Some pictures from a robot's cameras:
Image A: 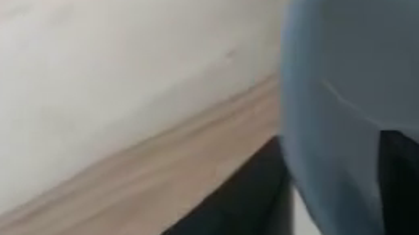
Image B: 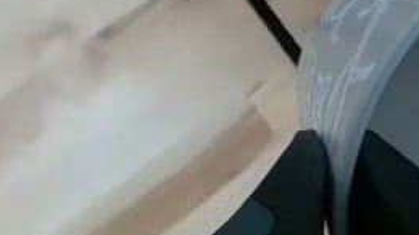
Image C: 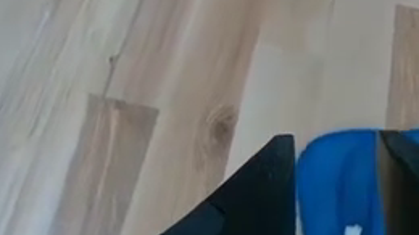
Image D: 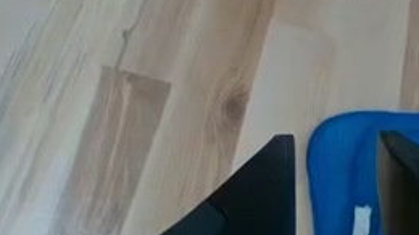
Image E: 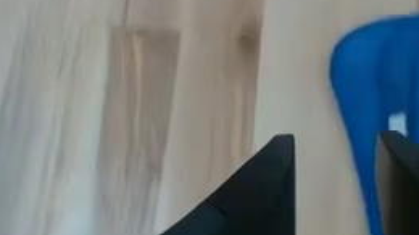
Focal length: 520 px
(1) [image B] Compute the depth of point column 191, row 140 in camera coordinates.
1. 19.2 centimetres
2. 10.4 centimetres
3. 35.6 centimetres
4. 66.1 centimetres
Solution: 3.
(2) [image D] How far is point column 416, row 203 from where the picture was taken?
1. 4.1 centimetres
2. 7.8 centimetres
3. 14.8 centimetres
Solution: 2.
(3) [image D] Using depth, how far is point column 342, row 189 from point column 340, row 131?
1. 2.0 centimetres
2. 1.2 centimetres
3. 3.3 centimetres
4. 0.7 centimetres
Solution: 3.
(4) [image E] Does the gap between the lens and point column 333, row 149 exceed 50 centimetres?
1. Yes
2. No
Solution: 2.
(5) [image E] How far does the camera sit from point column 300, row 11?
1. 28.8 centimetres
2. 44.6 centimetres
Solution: 1.
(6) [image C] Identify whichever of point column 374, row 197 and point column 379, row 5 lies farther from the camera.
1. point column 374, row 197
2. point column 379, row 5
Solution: 2.
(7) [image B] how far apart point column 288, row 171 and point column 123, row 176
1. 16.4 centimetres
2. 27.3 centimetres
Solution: 2.
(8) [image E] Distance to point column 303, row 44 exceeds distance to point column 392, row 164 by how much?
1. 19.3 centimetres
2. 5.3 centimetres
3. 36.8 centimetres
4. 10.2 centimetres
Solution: 1.
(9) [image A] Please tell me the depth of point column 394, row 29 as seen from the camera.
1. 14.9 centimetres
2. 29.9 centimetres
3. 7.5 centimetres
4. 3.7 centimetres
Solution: 1.
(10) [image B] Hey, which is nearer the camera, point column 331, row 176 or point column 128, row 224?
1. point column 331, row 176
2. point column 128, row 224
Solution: 1.
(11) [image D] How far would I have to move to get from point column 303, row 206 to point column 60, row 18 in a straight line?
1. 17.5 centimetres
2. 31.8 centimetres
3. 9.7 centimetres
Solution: 1.
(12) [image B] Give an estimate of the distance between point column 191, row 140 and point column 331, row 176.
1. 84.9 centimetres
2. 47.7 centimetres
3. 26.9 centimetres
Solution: 3.
